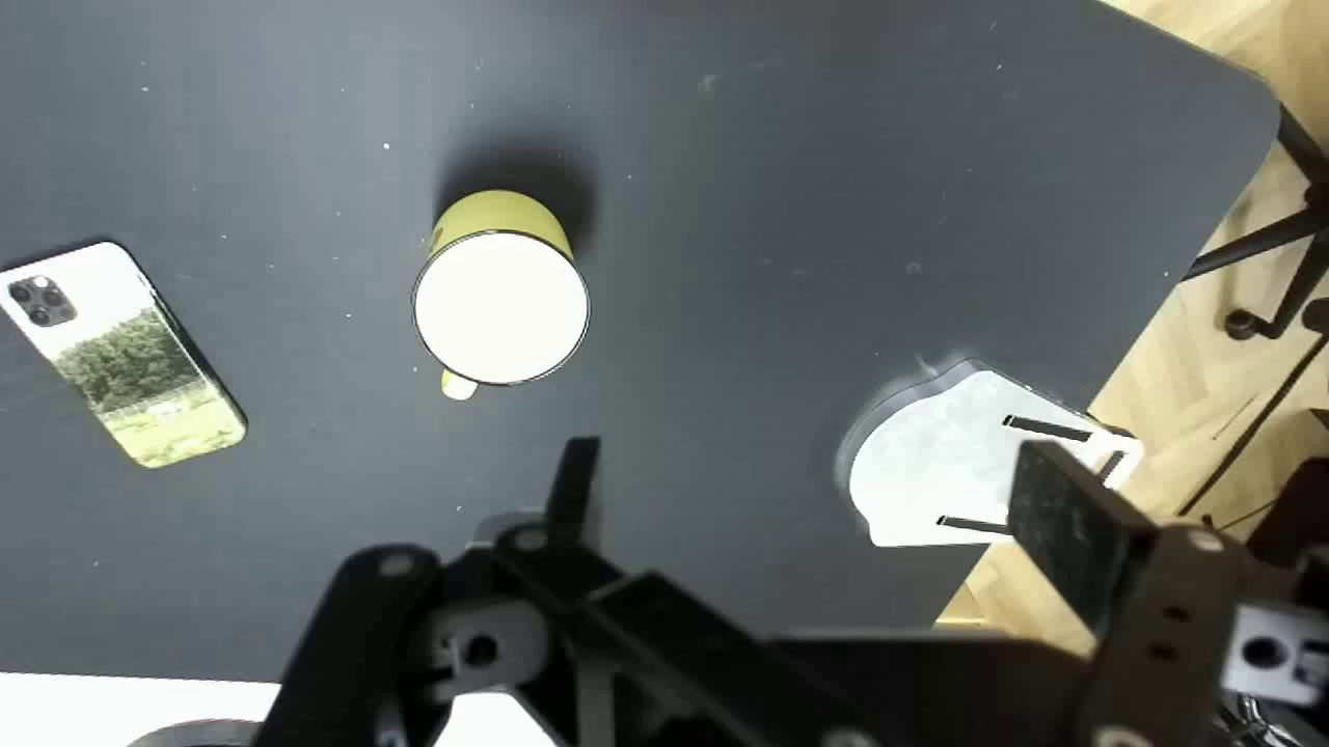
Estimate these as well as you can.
shallower of the mug @ (502, 301) and the silver metal plate @ (925, 478) = The mug.
object width the mug @ (502, 301) = 91 millimeters.
the phone @ (136, 353) distance from viewpoint = 471 millimeters.
